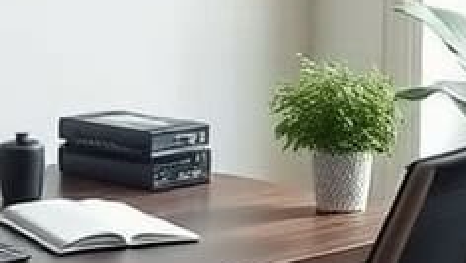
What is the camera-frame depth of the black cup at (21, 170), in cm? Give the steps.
Edge pixels: (20, 133), (20, 204)
Real size across the view: about 10.5 cm
Apparent size = 204 - 133 = 71 px
Focal length: about 2250 px
Distance from the camera = focal length * real size / apparent size = 2250 * 10.5 / 71 = 332.7 cm
